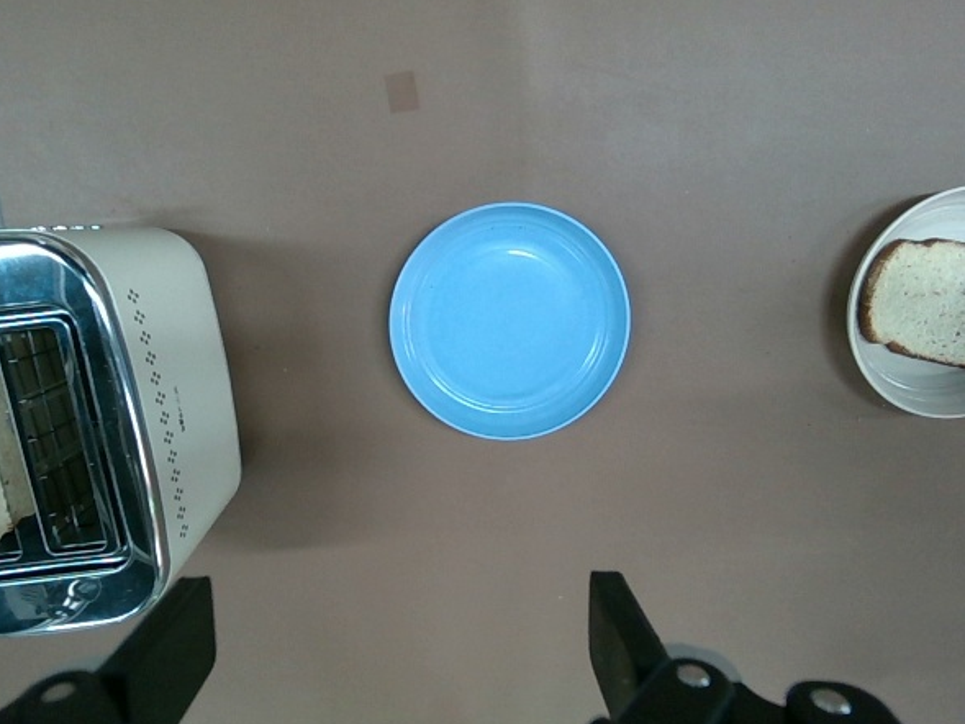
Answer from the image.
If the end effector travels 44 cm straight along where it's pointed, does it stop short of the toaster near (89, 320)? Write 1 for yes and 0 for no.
0

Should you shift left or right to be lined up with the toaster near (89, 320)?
Left

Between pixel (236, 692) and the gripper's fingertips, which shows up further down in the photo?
Pixel (236, 692)

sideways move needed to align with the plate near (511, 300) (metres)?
0.065 m right

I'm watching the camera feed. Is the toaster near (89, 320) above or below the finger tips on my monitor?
Above

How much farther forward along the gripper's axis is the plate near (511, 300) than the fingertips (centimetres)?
About 37.9 cm

